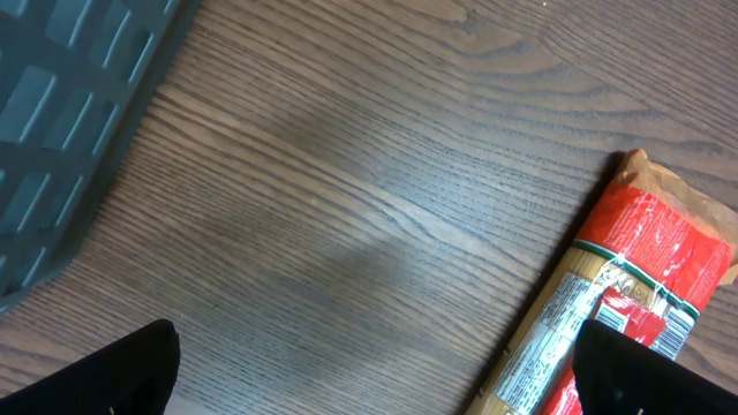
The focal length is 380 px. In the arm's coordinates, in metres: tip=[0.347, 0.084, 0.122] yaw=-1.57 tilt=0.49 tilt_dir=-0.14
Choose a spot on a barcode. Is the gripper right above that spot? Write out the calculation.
Barcode: pixel (680, 323)
Going straight down, the gripper lands at: (352, 270)
Error right in the image ≈ 0.183 m
Error up in the image ≈ -0.026 m
Image right, in the arm's axes = (cos(yaw), sin(yaw)) = (cos(-1.57), sin(-1.57)) = (0.001, -1.000)
Image up, in the arm's axes = (-sin(yaw), cos(yaw)) = (1.000, 0.001)
Move = error right × image right + error up × image up = 0.183 × (0.001, -1.000) + (-0.026) × (1.000, 0.001) = (-0.026, -0.183) m
New position = tip + move = (0.347, 0.084) + (-0.026, -0.183) = (0.321, -0.099) m
Length of the move = √((-0.026)² + (-0.183)²) = 0.185 m
Lined up (within 0.02 m)? 0.185 ≥ 0.02, so no
